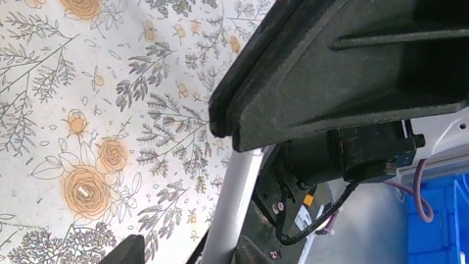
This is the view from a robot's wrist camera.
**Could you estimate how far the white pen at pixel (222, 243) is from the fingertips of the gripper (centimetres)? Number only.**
2.2

